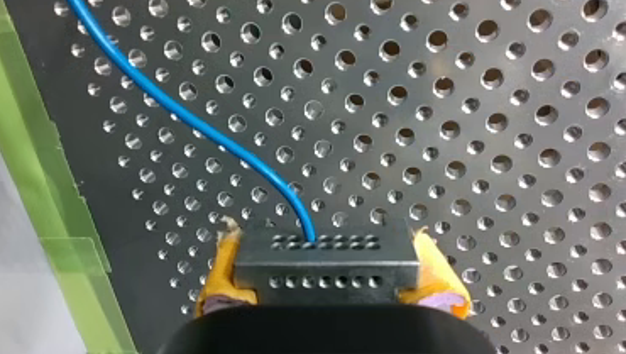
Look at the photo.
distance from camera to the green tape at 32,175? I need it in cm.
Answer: Maybe 29.5 centimetres.
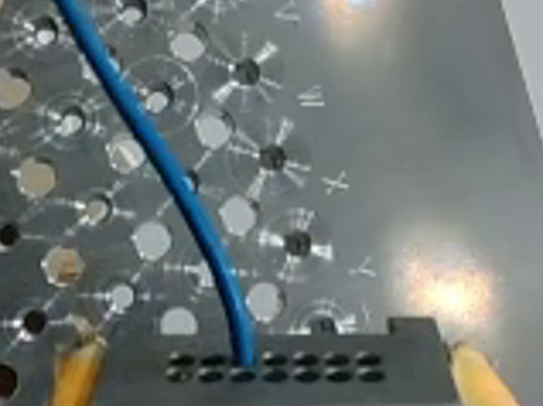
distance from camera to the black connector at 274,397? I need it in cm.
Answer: Maybe 10.9 centimetres.
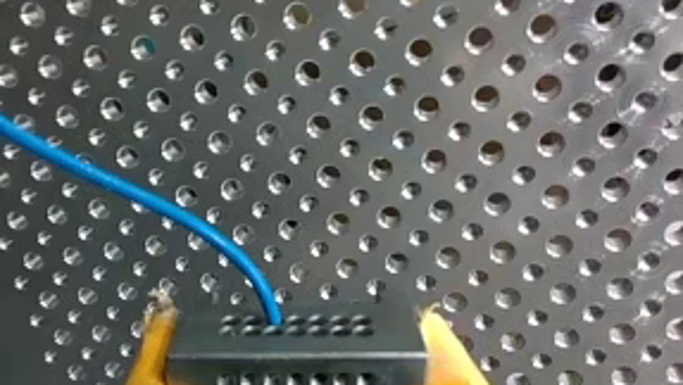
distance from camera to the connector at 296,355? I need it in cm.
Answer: Maybe 11.0 centimetres.
